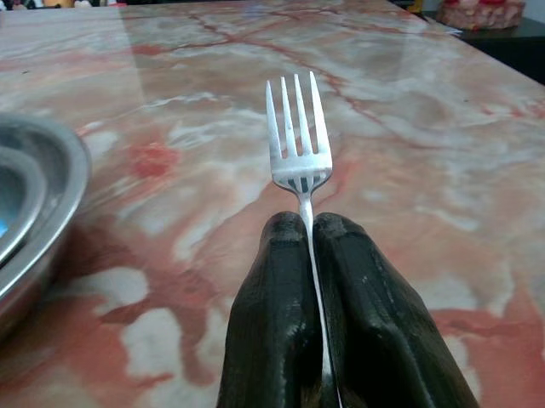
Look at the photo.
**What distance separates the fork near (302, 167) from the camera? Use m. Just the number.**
0.128

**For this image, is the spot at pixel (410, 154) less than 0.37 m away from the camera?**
yep

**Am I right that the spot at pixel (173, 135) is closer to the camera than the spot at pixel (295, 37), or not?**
yep

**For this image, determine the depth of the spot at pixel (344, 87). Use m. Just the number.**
0.328

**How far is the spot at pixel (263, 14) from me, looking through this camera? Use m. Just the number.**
0.611

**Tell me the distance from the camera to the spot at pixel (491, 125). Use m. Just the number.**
0.262

